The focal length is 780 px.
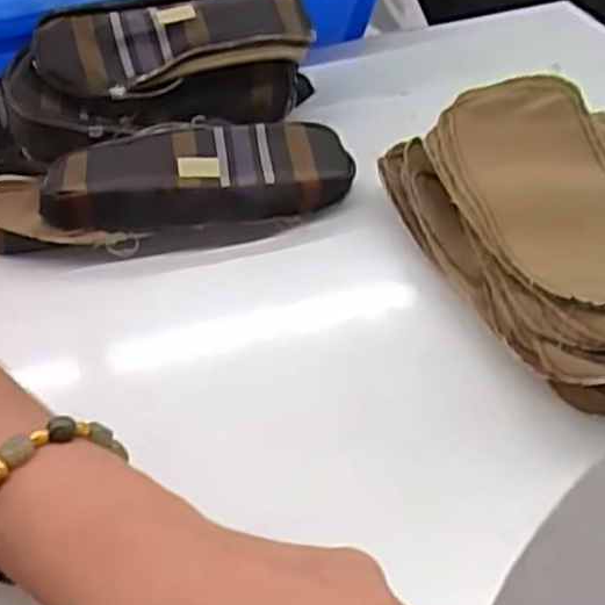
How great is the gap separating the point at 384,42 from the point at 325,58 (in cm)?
4.6

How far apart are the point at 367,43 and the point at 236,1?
0.502ft

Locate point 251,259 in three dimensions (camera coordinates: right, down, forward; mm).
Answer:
(-33, -23, 455)

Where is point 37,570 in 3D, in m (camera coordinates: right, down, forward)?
(-0.082, 0.082, 0.221)

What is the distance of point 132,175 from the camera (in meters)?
0.457

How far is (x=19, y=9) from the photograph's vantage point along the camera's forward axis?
53.2 centimetres

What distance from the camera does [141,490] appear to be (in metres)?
0.243

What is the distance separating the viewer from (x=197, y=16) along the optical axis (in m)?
0.514

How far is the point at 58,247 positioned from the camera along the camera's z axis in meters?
0.445

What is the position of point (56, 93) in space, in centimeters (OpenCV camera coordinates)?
(-15.9, -13.1, 48.9)

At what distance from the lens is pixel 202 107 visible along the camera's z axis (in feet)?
1.671

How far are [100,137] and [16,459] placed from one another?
11.68 inches

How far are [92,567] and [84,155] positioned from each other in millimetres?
321

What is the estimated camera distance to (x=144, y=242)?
448 mm

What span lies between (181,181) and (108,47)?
11.0 centimetres

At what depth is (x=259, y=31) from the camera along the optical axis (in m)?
0.516

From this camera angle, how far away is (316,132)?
0.498 m
